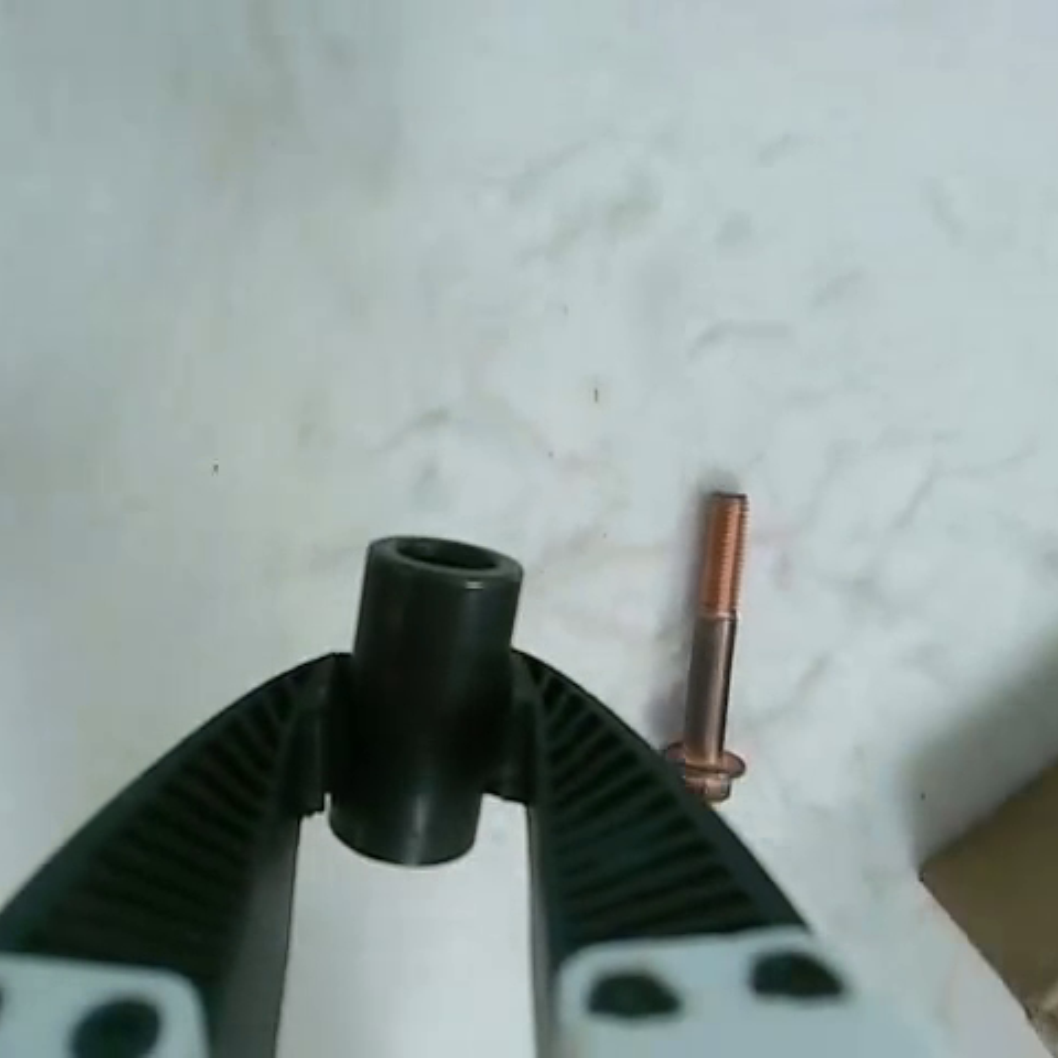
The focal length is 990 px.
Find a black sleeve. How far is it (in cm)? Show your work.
Position in the image: (439, 618)
Opposite edges: (342, 688), (507, 716)
Size in pixels = √((507 − 342)² + (716 − 688)²) = 167 px
Actual size ≈ 2.2 cm
Distance from the camera = focal length × actual size ÷ size in pixels = 990 × 2.2 ÷ 167 = 13.0 cm
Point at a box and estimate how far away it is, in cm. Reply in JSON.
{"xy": [1056, 884], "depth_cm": 22.5}
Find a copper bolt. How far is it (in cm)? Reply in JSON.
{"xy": [717, 640], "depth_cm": 23.2}
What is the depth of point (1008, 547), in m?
0.232
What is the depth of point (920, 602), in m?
0.236
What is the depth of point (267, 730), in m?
0.116
